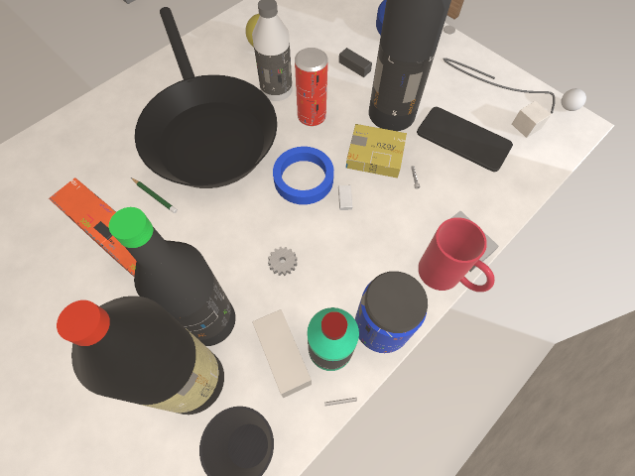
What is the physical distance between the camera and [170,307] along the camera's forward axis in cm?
43.3

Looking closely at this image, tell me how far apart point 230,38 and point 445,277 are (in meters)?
0.657

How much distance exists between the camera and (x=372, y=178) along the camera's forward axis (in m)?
0.727

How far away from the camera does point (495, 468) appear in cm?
102.7

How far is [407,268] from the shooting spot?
654mm

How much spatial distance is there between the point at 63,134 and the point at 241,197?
1.171ft

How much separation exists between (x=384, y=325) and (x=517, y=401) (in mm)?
1024

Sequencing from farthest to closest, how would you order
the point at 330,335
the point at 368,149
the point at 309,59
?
the point at 368,149 → the point at 309,59 → the point at 330,335

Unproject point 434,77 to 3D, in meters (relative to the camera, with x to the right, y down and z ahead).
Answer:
(0.229, -0.315, 0.832)

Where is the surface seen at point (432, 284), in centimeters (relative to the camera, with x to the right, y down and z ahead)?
(17.0, 6.9, 62.9)

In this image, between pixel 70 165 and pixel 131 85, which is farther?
pixel 131 85

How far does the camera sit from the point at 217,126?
2.526 ft

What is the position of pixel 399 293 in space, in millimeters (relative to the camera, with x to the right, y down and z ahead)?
(98, 66, 508)

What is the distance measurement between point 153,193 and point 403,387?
3.284 ft

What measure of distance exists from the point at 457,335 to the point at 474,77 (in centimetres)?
88.0

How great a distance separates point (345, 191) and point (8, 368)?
1.812 ft

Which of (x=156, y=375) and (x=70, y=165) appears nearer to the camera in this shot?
(x=156, y=375)

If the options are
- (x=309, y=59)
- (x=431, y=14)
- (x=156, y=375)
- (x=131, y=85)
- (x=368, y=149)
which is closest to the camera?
(x=156, y=375)

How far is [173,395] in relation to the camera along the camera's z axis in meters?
0.423

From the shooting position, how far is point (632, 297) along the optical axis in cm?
147.6

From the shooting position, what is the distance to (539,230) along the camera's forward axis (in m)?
1.588

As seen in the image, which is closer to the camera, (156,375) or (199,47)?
(156,375)

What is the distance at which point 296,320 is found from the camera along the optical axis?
2.025ft
